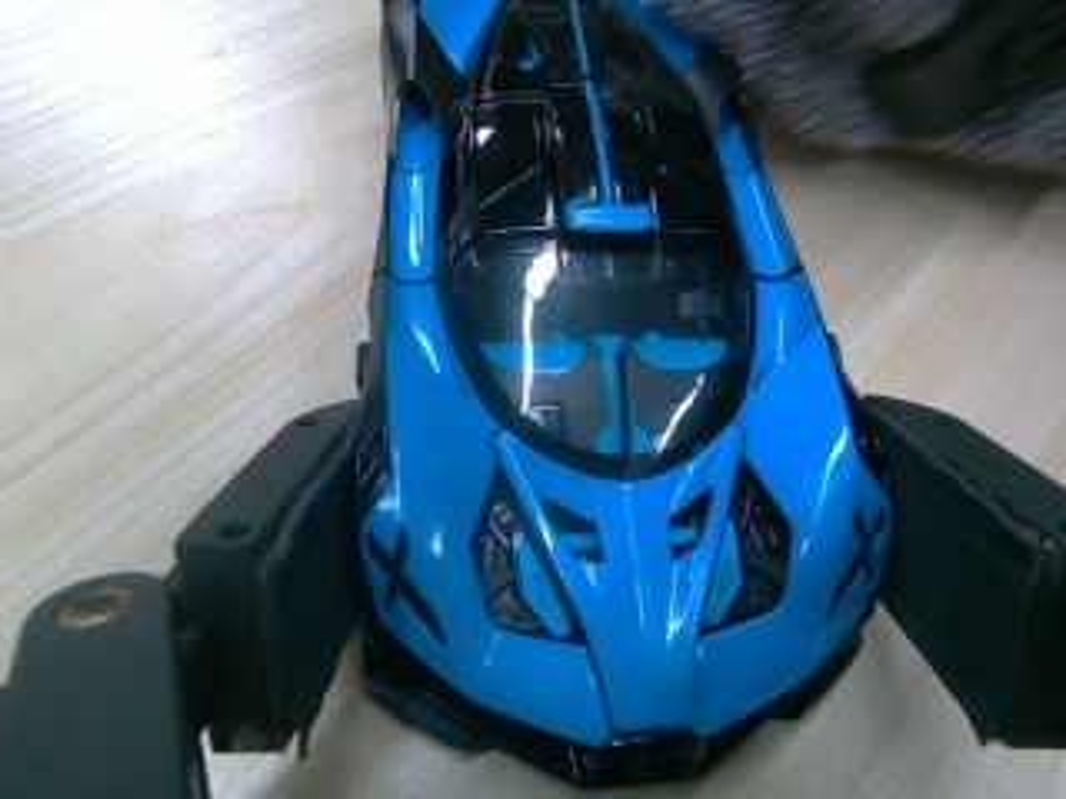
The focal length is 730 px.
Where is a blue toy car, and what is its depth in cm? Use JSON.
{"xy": [621, 494], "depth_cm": 7.9}
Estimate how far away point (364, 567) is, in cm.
8.0
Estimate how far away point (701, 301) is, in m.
0.09
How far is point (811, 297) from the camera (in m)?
0.09
